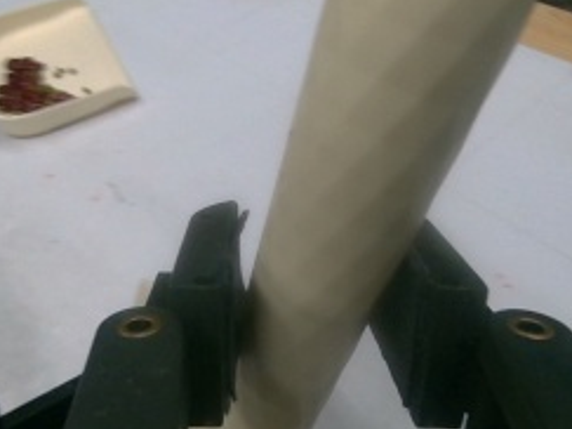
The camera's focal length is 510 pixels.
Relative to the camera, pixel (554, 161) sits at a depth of 12 inches.
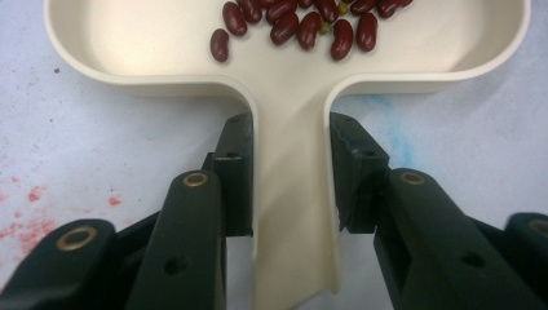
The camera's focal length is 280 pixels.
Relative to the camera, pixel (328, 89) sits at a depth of 4 inches.
